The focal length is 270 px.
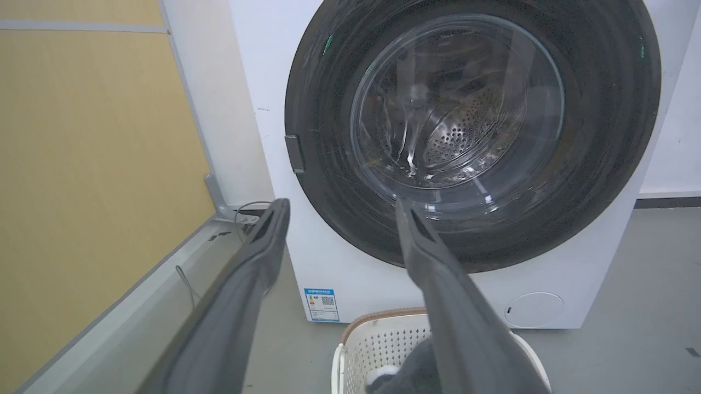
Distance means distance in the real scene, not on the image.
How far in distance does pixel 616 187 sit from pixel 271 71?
21.04 inches

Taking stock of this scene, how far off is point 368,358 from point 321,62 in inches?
21.70

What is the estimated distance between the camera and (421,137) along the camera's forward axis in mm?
472

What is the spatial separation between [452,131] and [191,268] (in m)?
0.999

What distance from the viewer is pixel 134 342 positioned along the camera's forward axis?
0.716m

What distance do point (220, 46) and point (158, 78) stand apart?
238mm

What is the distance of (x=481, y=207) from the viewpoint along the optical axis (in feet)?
1.529

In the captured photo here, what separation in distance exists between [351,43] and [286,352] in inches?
26.64

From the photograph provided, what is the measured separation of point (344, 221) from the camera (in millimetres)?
475

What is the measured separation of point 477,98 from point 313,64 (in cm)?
26.3

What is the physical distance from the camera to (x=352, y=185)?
1.529 ft

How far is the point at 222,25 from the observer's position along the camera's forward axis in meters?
0.907

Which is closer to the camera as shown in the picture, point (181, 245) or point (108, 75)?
point (108, 75)

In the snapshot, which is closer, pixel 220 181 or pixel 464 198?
pixel 464 198

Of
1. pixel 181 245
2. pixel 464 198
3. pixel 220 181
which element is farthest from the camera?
pixel 220 181

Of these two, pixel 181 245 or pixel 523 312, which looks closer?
pixel 523 312

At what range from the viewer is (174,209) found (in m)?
0.960

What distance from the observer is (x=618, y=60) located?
303mm

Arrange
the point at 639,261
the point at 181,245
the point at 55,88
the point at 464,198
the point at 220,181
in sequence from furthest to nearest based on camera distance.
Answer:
1. the point at 220,181
2. the point at 181,245
3. the point at 639,261
4. the point at 55,88
5. the point at 464,198

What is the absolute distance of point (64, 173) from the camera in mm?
638

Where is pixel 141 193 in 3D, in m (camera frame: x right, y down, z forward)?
(-0.662, 0.013, 0.835)

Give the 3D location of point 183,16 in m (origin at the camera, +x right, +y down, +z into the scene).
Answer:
(-0.579, -0.612, 0.907)

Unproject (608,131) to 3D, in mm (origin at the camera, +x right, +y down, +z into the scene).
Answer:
(349, -79, 342)
